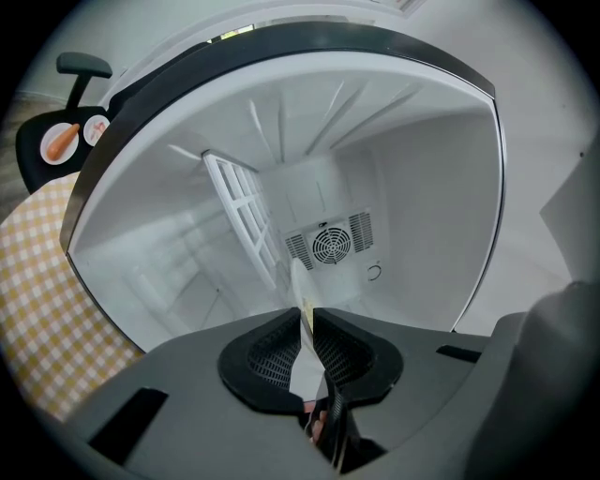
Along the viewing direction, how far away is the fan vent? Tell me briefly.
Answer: 28.0 cm from the camera.
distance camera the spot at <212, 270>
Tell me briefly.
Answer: Approximately 25.7 cm.
